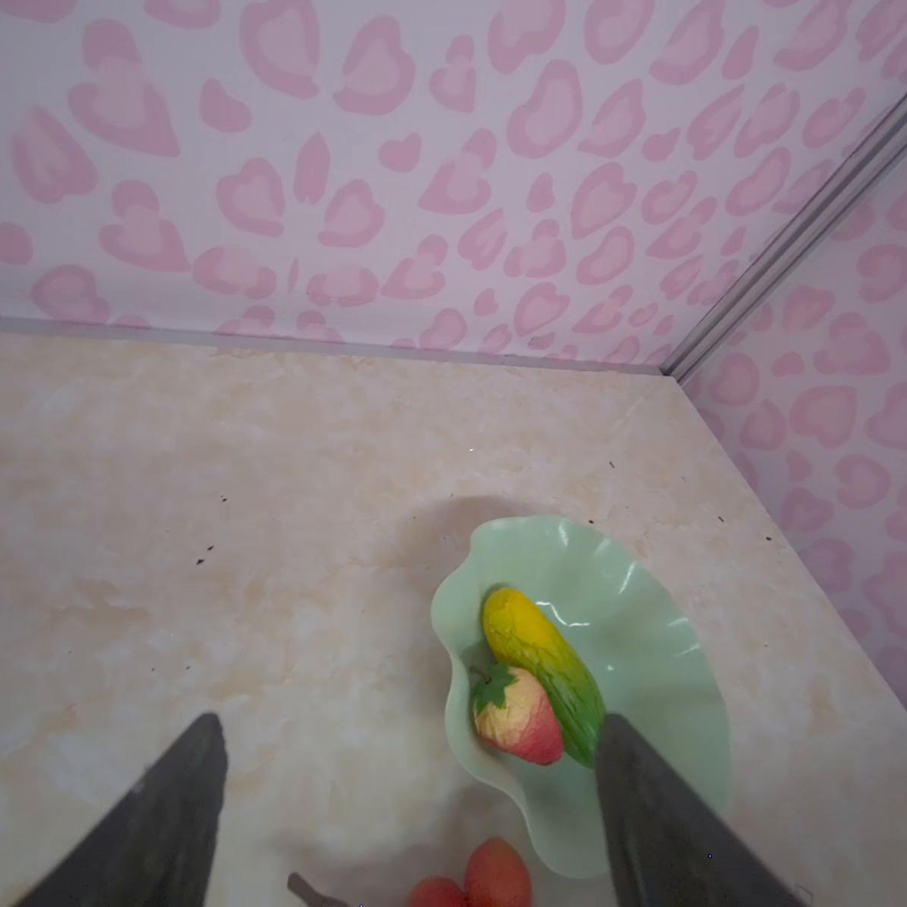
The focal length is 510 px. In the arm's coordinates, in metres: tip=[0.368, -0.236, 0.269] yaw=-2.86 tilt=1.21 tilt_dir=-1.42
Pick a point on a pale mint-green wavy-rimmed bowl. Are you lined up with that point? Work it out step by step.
Pale mint-green wavy-rimmed bowl: at (623, 625)
Where the gripper would land if lowered vertically: (244, 867)
Gap right in the image ≈ 0.270 m
Gap up in the image ≈ 0.150 m
Image right, in the arm's axes = (cos(yaw), sin(yaw)) = (cos(-2.86), sin(-2.86)) = (-0.961, -0.278)
Image up, in the arm's axes = (-sin(yaw), cos(yaw)) = (0.278, -0.961)
Move = gap right * image right + gap up * image up = 0.270 * (-0.961, -0.278) + 0.150 * (0.278, -0.961) = (-0.218, -0.219) m
Target = tip + move = (0.368, -0.236) + (-0.218, -0.219) = (0.150, -0.455) m
Distance to move = sqrt((-0.218)^2 + (-0.219)^2) = 0.309 m
Lined up (within 0.02 m)? 0.309 >= 0.02, so no
